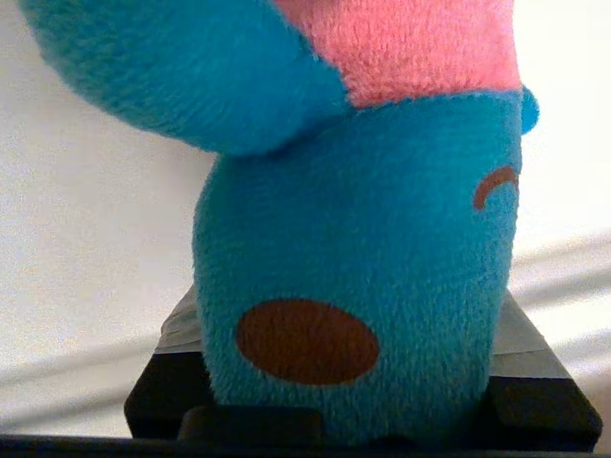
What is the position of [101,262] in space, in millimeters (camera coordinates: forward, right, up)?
(182, -91, -15)

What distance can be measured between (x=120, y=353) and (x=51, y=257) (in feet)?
0.18

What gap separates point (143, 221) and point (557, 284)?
220 mm

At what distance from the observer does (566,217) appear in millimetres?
216

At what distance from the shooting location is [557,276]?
0.23m

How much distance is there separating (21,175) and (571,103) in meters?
0.25

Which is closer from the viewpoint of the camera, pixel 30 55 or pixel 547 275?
pixel 30 55

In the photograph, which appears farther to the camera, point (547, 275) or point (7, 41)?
point (547, 275)

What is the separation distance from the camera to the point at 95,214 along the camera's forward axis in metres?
0.18

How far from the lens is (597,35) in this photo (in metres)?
0.19

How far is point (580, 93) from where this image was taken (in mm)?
196

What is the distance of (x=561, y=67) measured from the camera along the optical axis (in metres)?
0.19

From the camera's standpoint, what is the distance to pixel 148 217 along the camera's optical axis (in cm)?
18.0

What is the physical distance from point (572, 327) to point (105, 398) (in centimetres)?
25.9

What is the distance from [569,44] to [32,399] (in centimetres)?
30.6

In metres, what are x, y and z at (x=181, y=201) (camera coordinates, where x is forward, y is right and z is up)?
(0.180, -0.054, 0.012)

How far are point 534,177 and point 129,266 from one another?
0.655ft

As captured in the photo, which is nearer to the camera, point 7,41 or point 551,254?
point 7,41

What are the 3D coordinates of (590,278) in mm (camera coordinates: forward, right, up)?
(230, 161, -28)

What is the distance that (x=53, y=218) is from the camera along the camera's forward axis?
0.573 ft

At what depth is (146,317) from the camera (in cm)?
19.1
